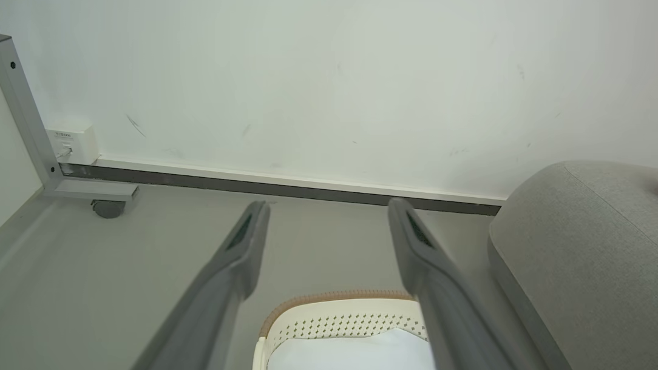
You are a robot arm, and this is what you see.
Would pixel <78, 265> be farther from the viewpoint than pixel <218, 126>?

No.

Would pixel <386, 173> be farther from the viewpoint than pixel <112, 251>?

Yes.

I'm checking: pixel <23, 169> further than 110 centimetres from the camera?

No.

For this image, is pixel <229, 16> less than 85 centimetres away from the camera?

Yes.

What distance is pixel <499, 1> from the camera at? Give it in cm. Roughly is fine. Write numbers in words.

Sixty centimetres.

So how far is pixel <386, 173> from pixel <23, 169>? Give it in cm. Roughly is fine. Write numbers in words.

Eighty-two centimetres.

